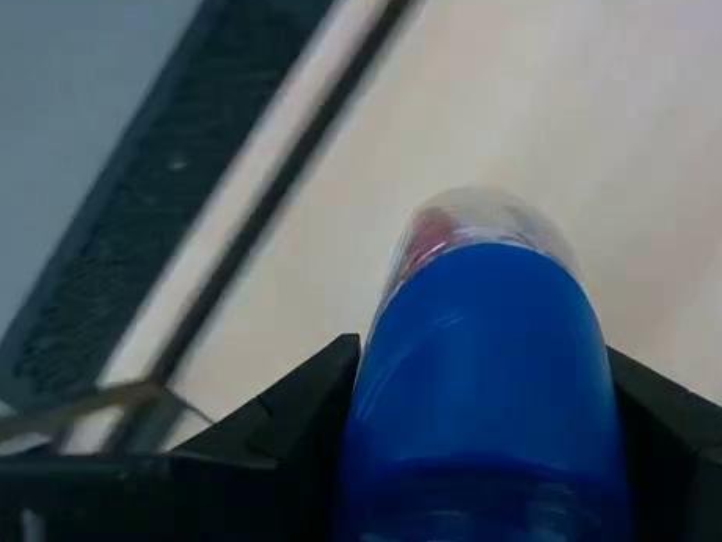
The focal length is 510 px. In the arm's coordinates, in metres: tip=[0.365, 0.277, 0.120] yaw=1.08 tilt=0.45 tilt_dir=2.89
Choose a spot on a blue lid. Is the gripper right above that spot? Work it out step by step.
Blue lid: pixel (479, 390)
Spot straight below the gripper: (452, 356)
Gap right in the image ≈ 0.005 m
Gap up in the image ≈ -0.002 m
Image right, in the arm's axes = (cos(yaw), sin(yaw)) = (cos(1.08), sin(1.08)) = (0.471, 0.882)
Image up, in the arm's axes = (-sin(yaw), cos(yaw)) = (-0.882, 0.471)
Move = gap right × image right + gap up × image up = 0.005 × (0.471, 0.882) + (-0.002) × (-0.882, 0.471) = (0.004, 0.003) m
New position = tip + move = (0.365, 0.277) + (0.004, 0.003) = (0.369, 0.280) m
Length of the move = √(0.004² + 0.003²) = 0.005 m
Lined up (within 0.02 m)? 0.005 < 0.02, so yes
